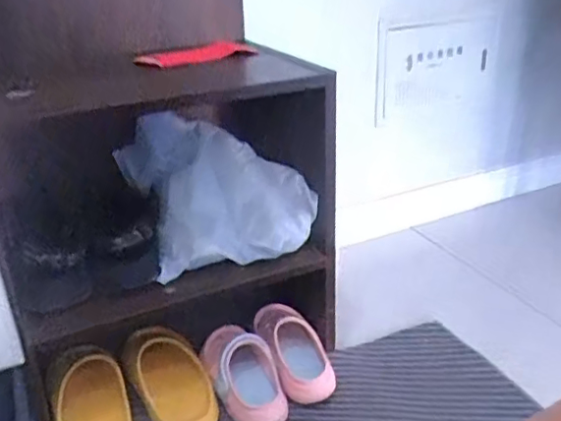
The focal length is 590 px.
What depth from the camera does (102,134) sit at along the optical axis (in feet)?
3.12

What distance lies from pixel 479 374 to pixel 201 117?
1.993ft

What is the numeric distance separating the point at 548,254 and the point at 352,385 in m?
0.73

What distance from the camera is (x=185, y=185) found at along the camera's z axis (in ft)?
3.02

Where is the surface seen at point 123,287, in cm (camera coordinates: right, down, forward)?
(-22.0, 10.8, 82.8)

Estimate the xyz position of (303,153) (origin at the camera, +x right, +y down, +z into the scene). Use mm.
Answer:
(34, -85, 876)

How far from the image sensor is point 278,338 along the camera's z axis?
3.093 ft

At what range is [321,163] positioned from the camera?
868 millimetres

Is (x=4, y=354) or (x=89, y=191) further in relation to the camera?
(x=89, y=191)

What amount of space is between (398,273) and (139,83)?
25.41 inches

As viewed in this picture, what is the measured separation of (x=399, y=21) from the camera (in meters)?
1.15

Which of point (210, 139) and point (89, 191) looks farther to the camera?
point (210, 139)

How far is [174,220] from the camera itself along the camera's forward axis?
87.2 centimetres

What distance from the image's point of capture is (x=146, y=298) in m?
0.84

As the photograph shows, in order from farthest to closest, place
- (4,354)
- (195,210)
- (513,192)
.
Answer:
1. (513,192)
2. (195,210)
3. (4,354)

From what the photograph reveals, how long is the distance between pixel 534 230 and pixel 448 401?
0.67m

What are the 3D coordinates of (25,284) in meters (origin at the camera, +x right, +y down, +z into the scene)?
(-0.335, 0.097, 0.780)

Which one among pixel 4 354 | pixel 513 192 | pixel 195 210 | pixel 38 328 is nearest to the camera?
pixel 4 354

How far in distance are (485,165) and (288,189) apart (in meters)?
1.24

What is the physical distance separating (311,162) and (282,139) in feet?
0.21

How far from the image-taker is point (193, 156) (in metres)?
0.97

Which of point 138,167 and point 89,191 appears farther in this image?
point 138,167

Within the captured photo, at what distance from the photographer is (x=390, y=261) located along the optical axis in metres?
1.23
